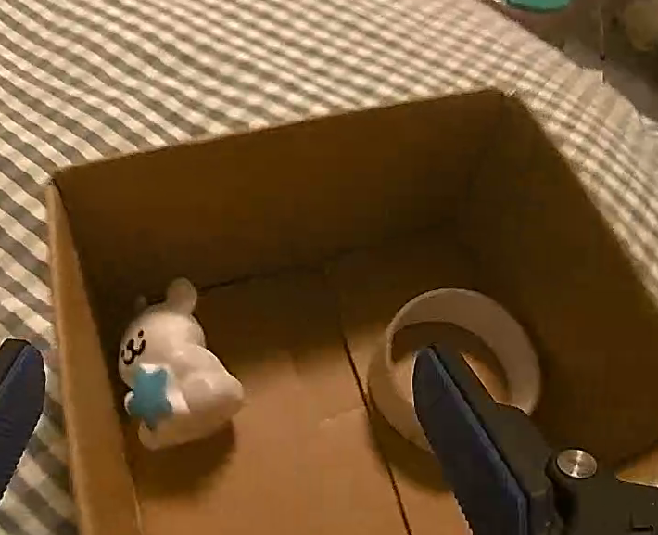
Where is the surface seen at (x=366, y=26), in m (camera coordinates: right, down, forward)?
(0.038, -0.209, 0.471)

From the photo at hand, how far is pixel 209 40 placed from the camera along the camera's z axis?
42.5 centimetres

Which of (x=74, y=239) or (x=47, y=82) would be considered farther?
(x=47, y=82)

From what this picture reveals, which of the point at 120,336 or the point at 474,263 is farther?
the point at 474,263

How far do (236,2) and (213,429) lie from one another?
379 millimetres

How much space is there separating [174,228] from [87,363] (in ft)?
0.256

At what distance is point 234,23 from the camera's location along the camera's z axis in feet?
1.457

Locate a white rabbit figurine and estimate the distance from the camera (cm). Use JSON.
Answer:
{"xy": [176, 375], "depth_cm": 22.8}

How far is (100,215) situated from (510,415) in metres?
0.188

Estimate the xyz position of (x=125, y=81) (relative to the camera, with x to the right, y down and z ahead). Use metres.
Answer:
(-0.147, -0.136, 0.383)

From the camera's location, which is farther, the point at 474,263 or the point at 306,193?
the point at 474,263

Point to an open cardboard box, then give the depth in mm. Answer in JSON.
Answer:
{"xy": [602, 232], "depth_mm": 228}

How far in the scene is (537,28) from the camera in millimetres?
969

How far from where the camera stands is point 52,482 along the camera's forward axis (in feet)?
0.746

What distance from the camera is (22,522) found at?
0.708 ft

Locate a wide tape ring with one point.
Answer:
[515,347]

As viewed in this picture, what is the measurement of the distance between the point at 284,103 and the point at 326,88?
40mm

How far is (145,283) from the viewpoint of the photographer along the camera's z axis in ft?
0.895

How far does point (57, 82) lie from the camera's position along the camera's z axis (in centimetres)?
37.0

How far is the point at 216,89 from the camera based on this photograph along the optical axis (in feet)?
1.294
